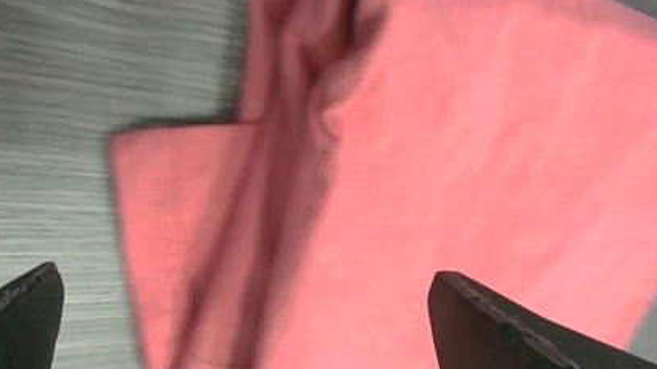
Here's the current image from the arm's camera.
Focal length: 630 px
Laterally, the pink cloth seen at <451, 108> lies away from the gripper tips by 7 cm right.
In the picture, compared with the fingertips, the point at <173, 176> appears higher.
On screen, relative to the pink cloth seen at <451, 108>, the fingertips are lower.
